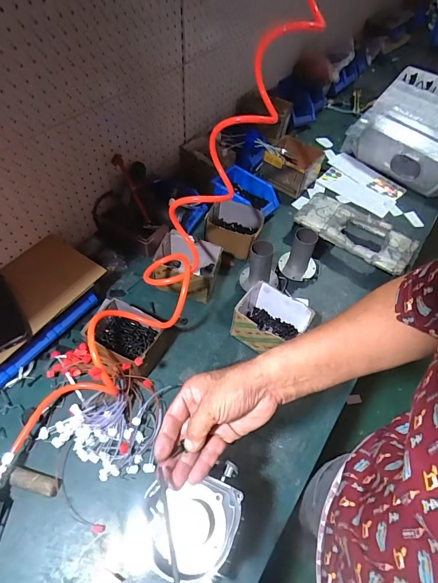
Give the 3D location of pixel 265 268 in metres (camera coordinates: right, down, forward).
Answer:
(0.110, -0.054, 0.819)

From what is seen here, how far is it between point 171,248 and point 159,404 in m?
0.355

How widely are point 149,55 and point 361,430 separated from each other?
58.71 inches

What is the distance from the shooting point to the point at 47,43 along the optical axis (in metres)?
0.573

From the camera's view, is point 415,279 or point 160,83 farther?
point 160,83

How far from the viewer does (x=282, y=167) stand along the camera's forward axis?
105.5 cm

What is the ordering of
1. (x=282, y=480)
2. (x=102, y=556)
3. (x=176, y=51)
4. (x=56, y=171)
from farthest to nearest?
(x=176, y=51)
(x=56, y=171)
(x=282, y=480)
(x=102, y=556)

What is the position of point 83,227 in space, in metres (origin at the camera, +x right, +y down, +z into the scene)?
(-0.341, -0.161, 0.867)

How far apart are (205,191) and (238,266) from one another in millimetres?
333

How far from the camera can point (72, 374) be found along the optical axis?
685 mm

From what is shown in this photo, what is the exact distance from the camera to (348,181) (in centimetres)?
119.6

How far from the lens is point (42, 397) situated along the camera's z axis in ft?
2.194

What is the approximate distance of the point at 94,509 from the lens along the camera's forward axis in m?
0.582

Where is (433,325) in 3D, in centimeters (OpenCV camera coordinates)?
(22.3, 3.5, 35.9)

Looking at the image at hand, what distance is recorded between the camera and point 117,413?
64.1 cm

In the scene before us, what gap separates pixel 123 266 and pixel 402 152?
967mm

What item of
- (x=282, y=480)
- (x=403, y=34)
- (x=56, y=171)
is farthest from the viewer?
(x=403, y=34)

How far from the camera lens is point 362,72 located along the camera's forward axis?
5.559 ft

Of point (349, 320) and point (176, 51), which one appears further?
point (176, 51)

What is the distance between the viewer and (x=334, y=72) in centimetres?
137.5

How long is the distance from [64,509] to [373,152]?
1313 millimetres

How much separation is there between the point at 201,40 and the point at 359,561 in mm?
1034

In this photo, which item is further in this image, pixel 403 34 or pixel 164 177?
pixel 403 34
